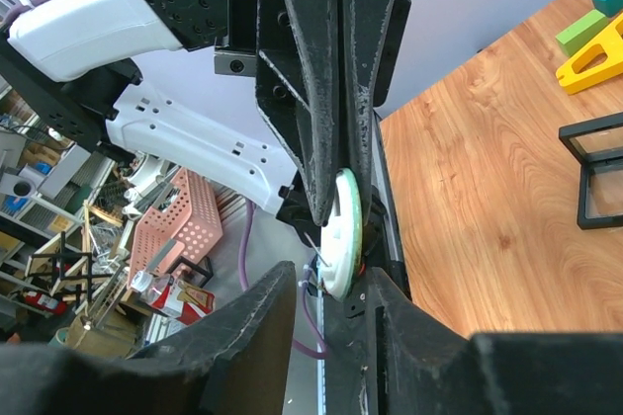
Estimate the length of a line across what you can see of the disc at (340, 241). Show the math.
Physical span ≈ 4.0 cm
Edges: (338, 298), (344, 169)
Apparent span = √((344 - 338)² + (298 - 169)²) = 129 px
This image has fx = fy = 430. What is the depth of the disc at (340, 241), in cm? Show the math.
Depth = focal length · physical span / apparent span = 430 · 4.0 / 129 = 13.3 cm
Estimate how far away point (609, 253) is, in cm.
35.5
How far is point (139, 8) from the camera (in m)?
0.28
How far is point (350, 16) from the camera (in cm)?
13.5
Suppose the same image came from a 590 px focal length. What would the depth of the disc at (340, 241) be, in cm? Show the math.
Depth = focal length · physical span / apparent span = 590 · 4.0 / 129 = 18.3 cm
